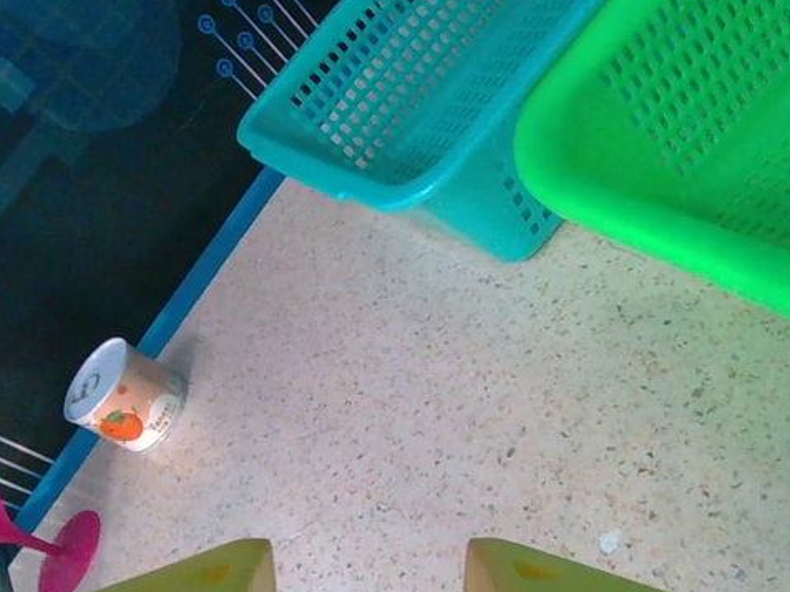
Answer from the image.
Question: From the camera's view, to sweep the small can at (x=121, y=395) away from the gripper, do you sweep to the right?
Answer: no

Question: Suppose you stand behind the camera facing the same way. Which shoulder, right or left, is the small can at (x=121, y=395) closer to?
Answer: left

